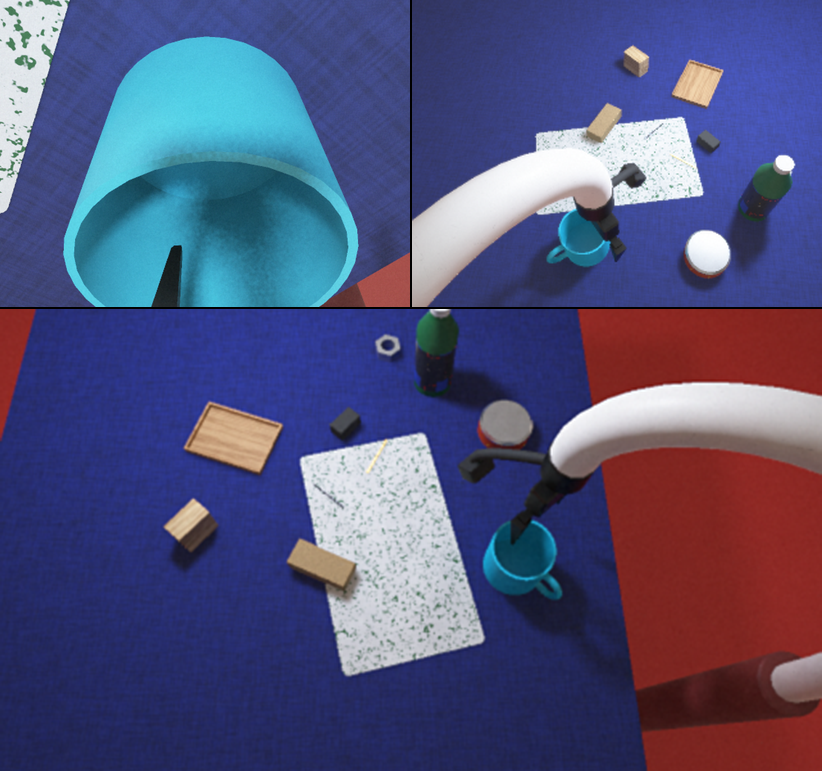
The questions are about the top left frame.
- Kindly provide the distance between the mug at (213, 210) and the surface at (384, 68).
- about 0.105 meters
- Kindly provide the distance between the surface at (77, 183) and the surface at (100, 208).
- about 0.061 meters
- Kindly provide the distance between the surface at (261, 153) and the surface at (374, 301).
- about 2.171 meters
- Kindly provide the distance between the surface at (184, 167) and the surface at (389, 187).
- about 0.112 meters
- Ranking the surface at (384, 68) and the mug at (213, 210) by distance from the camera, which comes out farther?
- the mug at (213, 210)
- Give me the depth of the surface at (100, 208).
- about 0.149 meters
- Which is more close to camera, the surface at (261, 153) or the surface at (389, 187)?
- the surface at (261, 153)
